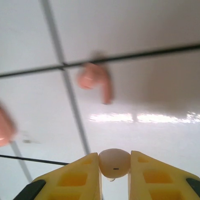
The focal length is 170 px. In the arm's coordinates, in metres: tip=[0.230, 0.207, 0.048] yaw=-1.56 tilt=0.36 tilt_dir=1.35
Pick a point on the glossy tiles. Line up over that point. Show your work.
Glossy tiles: pixel (152, 118)
Where the gripper would land: (114, 162)
Error right in the image ~ 0.015 m
Error up in the image ~ 0.011 m
Image right, in the arm's axes = (cos(yaw), sin(yaw)) = (cos(-1.56), sin(-1.56)) = (0.011, -1.000)
Image up, in the arm's axes = (-sin(yaw), cos(yaw)) = (1.000, 0.011)
Move = error right * image right + error up * image up = 0.015 * (0.011, -1.000) + 0.011 * (1.000, 0.011) = (0.011, -0.015) m
New position = tip + move = (0.230, 0.207) + (0.011, -0.015) = (0.241, 0.192) m
Length of the move = sqrt(0.011**2 + (-0.015)**2) = 0.019 m
Lined up already (within 0.02 m)? 0.019 < 0.02, so yes
